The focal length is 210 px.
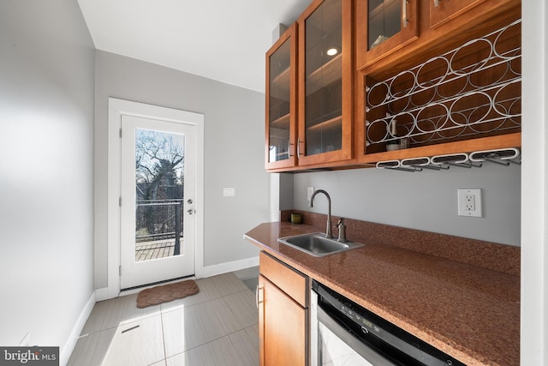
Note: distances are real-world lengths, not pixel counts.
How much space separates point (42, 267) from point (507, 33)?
2402mm

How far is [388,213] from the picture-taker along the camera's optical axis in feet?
4.13

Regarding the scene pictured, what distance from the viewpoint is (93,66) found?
2184mm

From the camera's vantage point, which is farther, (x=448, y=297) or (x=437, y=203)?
(x=437, y=203)

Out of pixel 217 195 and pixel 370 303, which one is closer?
pixel 370 303

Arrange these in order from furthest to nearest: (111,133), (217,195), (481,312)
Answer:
(217,195) → (111,133) → (481,312)

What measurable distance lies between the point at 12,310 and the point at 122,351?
37.2 inches

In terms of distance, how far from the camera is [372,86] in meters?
1.09

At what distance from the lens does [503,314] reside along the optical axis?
1.89 feet

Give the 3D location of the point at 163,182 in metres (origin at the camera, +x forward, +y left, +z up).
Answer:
(2.57, 1.35, 0.01)

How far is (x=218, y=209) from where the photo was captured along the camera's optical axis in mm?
2881

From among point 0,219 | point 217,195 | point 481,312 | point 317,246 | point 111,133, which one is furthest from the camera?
point 217,195

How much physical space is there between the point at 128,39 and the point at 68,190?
62.5 inches

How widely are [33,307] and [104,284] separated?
1.36 meters

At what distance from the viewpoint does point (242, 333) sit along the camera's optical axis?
175cm

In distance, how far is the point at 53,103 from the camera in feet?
4.24

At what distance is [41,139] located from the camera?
1.15m

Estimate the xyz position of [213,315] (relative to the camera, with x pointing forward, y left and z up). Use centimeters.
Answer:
(197, 57, -124)

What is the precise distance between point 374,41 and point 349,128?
0.42m

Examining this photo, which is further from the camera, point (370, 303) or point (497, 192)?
point (497, 192)

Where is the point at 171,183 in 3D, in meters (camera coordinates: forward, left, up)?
(2.61, 1.27, -0.01)

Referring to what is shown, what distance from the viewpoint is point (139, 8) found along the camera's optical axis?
172cm

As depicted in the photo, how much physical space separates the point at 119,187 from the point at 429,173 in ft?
9.18
